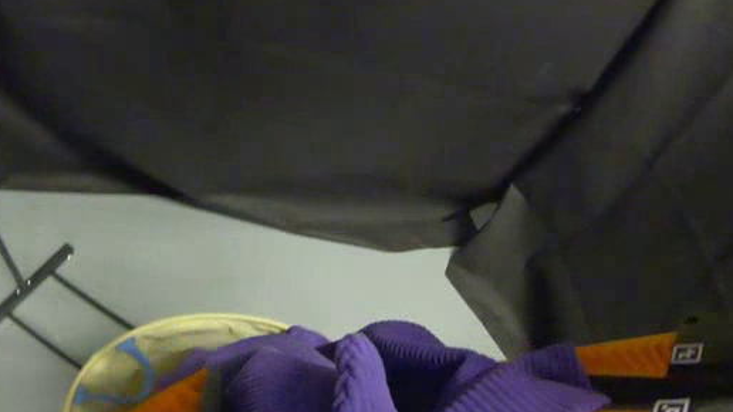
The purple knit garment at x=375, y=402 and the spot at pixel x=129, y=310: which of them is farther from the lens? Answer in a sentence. The spot at pixel x=129, y=310 is further away.
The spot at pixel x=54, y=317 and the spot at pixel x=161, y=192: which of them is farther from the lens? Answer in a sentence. The spot at pixel x=161, y=192 is further away.
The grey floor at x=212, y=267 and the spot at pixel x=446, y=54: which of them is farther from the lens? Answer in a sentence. The grey floor at x=212, y=267 is further away.
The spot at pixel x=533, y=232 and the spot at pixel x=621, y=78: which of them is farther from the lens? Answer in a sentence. The spot at pixel x=533, y=232 is further away.
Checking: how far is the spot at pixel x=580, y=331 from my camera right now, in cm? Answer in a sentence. It's about 93.2 cm away.
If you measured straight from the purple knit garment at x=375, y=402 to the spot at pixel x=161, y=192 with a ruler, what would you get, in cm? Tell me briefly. Roughly 100.1 cm.
